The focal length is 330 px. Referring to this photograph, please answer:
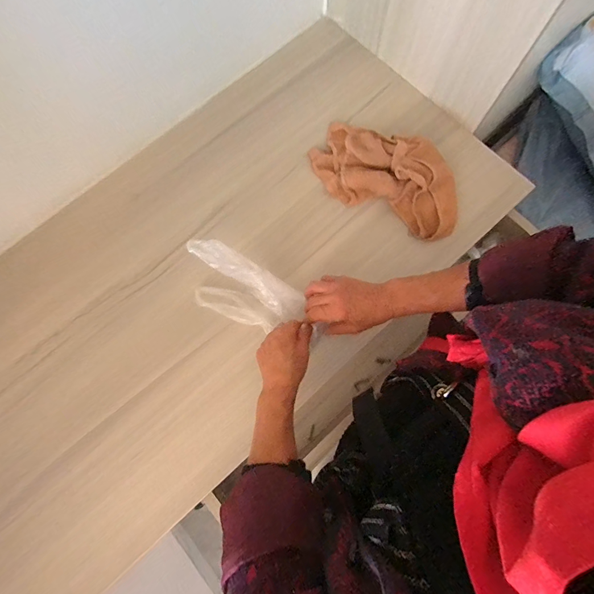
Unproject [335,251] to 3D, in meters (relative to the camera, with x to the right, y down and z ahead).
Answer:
(0.066, -0.077, 0.558)

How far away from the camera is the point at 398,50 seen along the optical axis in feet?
2.002

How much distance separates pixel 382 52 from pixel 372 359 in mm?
593

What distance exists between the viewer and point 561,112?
62.8cm

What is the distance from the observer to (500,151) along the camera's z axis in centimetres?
74.4

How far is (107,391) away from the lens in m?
0.534

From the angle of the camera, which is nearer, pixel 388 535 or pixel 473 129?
pixel 388 535

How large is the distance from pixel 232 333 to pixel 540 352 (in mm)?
412

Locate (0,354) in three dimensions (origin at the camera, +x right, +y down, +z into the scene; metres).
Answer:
(-0.476, 0.092, 0.529)

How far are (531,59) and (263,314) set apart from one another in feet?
2.381

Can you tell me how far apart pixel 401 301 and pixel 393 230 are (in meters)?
0.182

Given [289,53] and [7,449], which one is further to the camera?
[289,53]

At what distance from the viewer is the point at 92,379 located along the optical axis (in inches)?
21.22

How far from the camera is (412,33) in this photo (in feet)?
1.858

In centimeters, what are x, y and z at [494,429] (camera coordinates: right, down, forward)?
(12.2, 8.2, 20.3)

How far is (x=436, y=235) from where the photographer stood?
0.555 meters

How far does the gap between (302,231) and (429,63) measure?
1.217 feet

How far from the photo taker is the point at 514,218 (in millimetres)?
609

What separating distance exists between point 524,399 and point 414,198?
42.5 centimetres

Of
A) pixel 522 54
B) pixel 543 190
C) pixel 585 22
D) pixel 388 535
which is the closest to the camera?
pixel 388 535

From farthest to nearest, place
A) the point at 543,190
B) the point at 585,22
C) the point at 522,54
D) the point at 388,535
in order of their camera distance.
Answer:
the point at 543,190
the point at 585,22
the point at 522,54
the point at 388,535

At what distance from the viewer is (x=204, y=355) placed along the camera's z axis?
524 mm

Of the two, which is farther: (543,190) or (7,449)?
(543,190)
